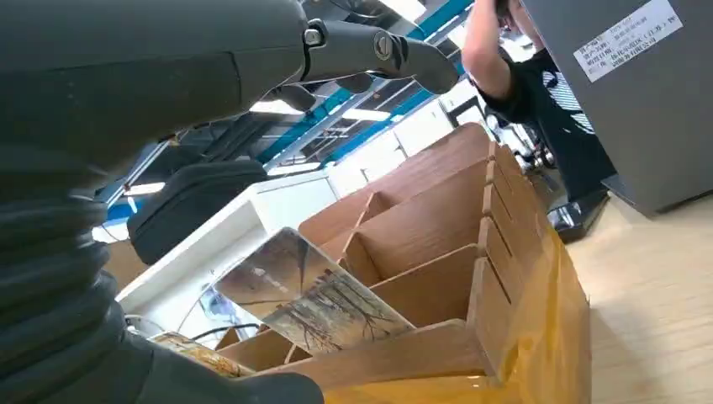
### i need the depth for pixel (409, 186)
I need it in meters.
0.272 meters.

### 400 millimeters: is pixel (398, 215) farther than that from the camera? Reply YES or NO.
NO.

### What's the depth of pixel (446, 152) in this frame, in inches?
9.9 inches.

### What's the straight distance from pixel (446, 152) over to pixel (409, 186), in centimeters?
3.8 centimeters.

